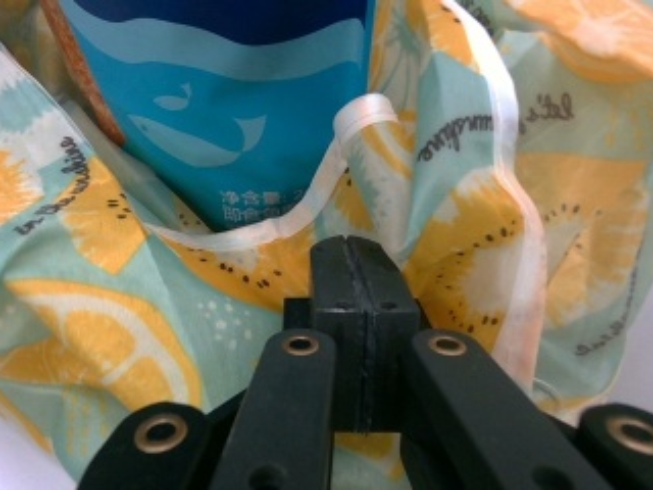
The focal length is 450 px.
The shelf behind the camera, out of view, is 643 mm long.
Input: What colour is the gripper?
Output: Black
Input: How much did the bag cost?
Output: Can't tell from the photo.
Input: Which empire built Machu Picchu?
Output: The Inca Empire built Machu Picchu.
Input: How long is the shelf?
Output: The shelf is 643 mm long.
Input: How do the surface at (503,107) and the surface at (211,323) compare, which is closer to the camera? Tell me briefly.
Output: Pretty sure it's the surface at (503,107).
Input: How far back from the surface at (176,327) is the surface at (347,229) along the optical axis? Report lengths in meters. A rough figure will do. Tell me briefly.
Output: Around 0.02 m deeper.
Input: Distance of the pale drawstring-ish tape at (325,192) from the lens? Report lengths in meters. A rough figure will do. Tell me briefly.
Output: About 0.13 m.
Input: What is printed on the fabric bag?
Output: It has a print of yellow fruit slices with some dark lettering.
